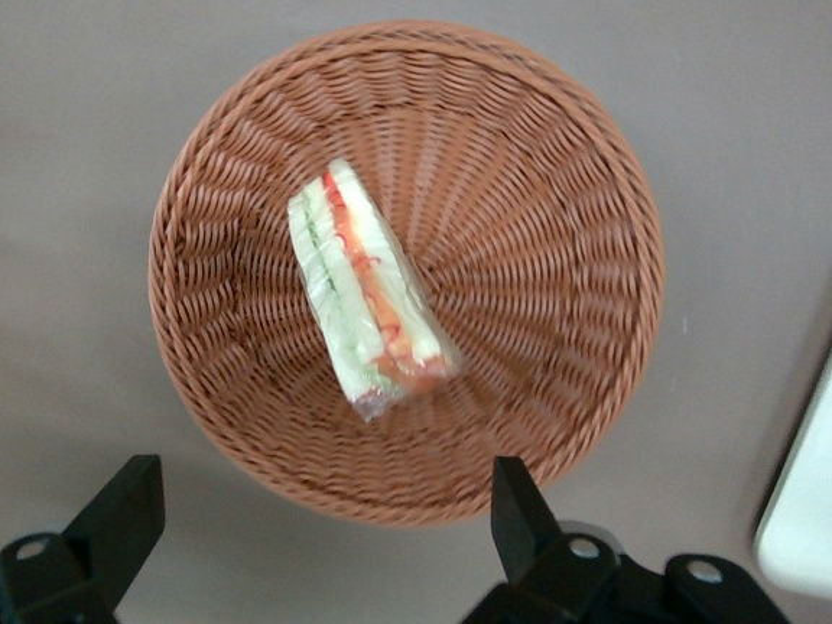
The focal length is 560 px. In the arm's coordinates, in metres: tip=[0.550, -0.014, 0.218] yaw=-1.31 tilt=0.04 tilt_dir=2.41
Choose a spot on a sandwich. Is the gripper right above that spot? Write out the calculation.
Sandwich: at (369, 292)
Where the gripper would land: (352, 363)
Gap right in the image ≈ 0.006 m
Gap up in the image ≈ 0.027 m
Image right, in the arm's axes = (cos(yaw), sin(yaw)) = (cos(-1.31), sin(-1.31)) = (0.258, -0.966)
Image up, in the arm's axes = (-sin(yaw), cos(yaw)) = (0.966, 0.258)
Move = gap right × image right + gap up × image up = 0.006 × (0.258, -0.966) + 0.027 × (0.966, 0.258) = (0.028, 0.001) m
Goal = tip + move = (0.550, -0.014) + (0.028, 0.001) = (0.578, -0.013) m
Length of the move = √(0.028² + 0.001²) = 0.028 m
Lined up (within 0.02 m)? 0.028 ≥ 0.02, so no
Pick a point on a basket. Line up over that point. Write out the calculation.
Basket: at (566, 292)
Where the gripper would land: (352, 363)
Gap right in the image ≈ 0.129 m
Gap up in the image ≈ 0.009 m
Image right, in the arm's axes = (cos(yaw), sin(yaw)) = (cos(-1.31), sin(-1.31)) = (0.258, -0.966)
Image up, in the arm's axes = (-sin(yaw), cos(yaw)) = (0.966, 0.258)
Move = gap right × image right + gap up × image up = 0.129 × (0.258, -0.966) + 0.009 × (0.966, 0.258) = (0.042, -0.122) m
Goal = tip + move = (0.550, -0.014) + (0.042, -0.122) = (0.592, -0.136) m
Length of the move = √(0.042² + (-0.122)²) = 0.129 m
Lined up before the move (within 0.02 m)? 0.129 ≥ 0.02, so no
